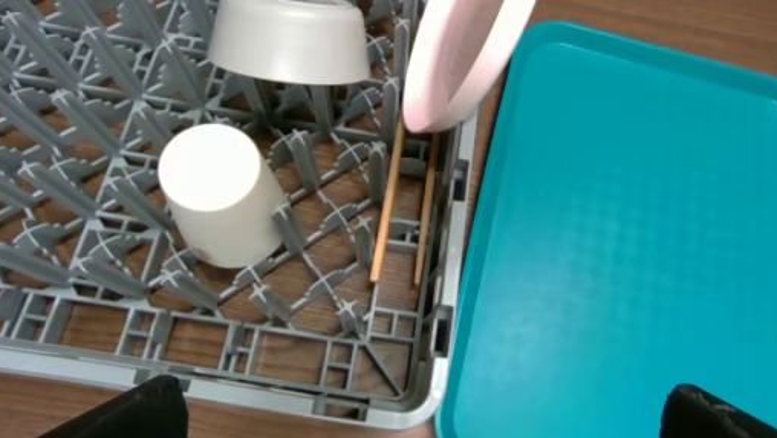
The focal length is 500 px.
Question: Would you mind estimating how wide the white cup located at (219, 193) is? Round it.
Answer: 6 cm

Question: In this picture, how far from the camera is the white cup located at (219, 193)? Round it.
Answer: 28 cm

